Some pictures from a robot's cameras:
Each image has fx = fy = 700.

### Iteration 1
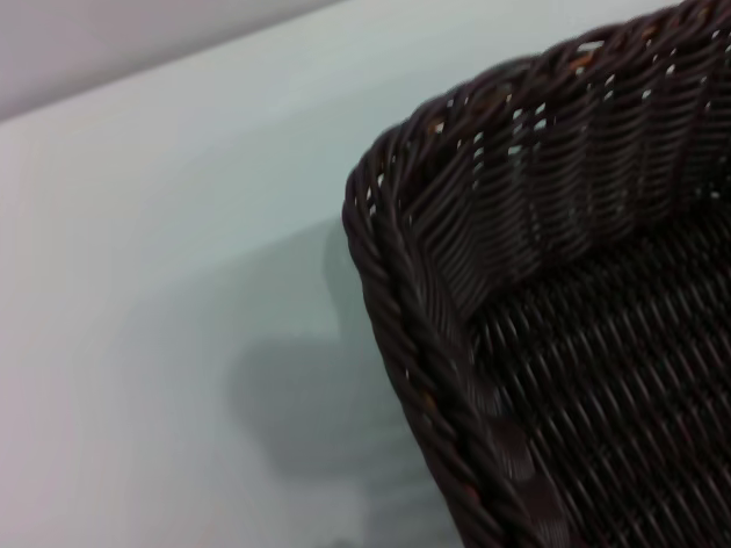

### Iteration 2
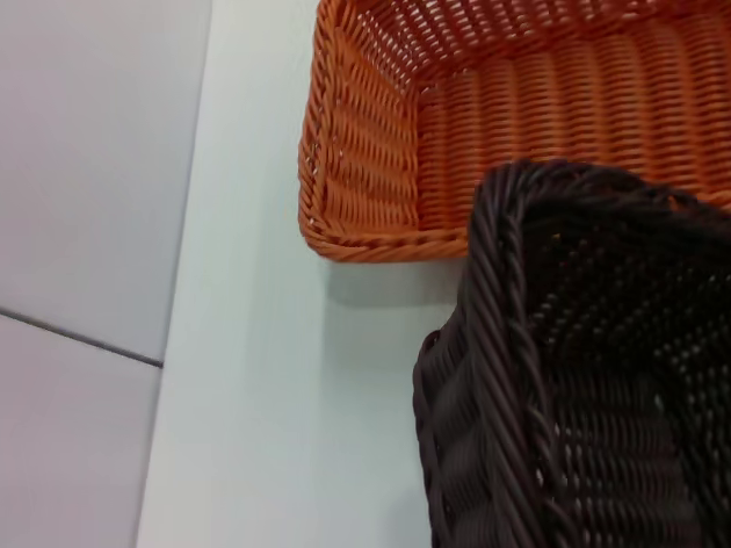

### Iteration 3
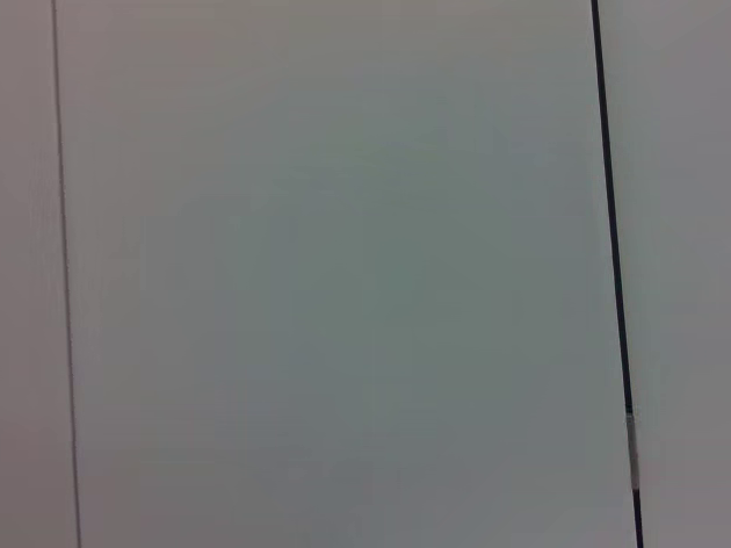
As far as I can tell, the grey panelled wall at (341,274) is 18.3 inches from the camera.
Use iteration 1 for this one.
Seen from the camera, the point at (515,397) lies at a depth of 14.8 inches.
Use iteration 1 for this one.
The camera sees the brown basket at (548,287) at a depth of 15.9 inches.
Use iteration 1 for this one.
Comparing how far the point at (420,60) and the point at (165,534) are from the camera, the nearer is the point at (165,534).
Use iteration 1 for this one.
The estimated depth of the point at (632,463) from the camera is 14.1 inches.
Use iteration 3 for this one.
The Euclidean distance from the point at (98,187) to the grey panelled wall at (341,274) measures 7.9 inches.
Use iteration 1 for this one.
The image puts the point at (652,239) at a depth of 16.3 inches.
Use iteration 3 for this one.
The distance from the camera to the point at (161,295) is 19.9 inches.
